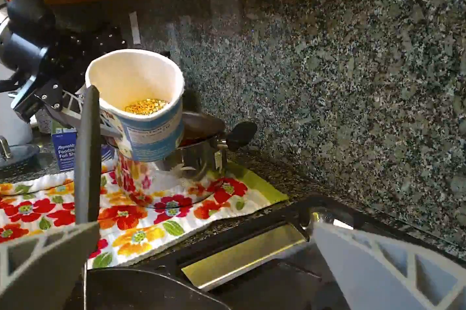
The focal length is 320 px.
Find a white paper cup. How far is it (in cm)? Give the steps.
Position in the image: (132, 75)
Edges: (119, 50), (170, 152)
Size in pixels = √((170 − 119)² + (152 − 50)²) = 114 px
Actual size ≈ 11.2 cm
Distance = focal length × actual size / size in pixels = 320 × 11.2 / 114 = 31.4 cm
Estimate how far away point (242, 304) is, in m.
0.29
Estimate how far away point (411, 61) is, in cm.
35.0
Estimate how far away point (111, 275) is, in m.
0.19
